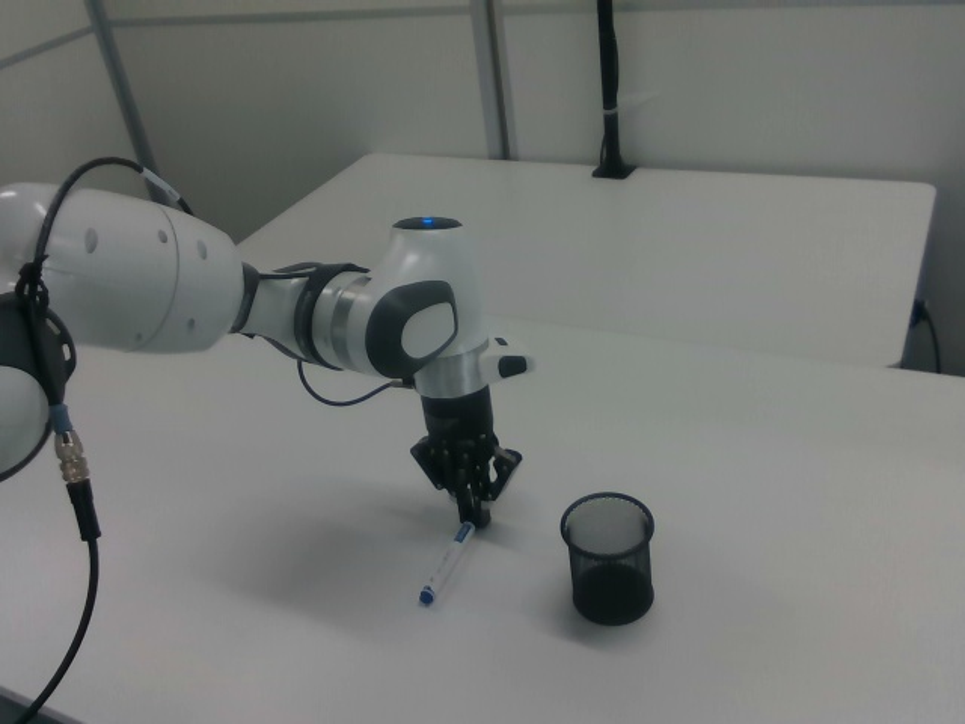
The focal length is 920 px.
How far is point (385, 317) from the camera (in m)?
0.819
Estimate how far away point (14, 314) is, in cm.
53.5
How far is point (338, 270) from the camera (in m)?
0.889
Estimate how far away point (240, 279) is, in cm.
68.6
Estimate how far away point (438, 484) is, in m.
1.036
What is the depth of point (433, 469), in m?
1.033
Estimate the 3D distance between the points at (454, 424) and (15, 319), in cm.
49.5
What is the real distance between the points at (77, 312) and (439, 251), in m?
0.364
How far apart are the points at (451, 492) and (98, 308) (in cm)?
51.5
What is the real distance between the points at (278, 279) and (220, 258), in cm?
20.6
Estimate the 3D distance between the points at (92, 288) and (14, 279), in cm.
4.6
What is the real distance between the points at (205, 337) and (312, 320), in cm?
19.2
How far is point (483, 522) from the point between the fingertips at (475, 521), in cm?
1.7
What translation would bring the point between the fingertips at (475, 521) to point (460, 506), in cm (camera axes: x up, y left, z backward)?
2.0, 1.7, 1.5
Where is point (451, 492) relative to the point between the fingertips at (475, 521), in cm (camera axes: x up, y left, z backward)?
3.6, 2.7, 1.9
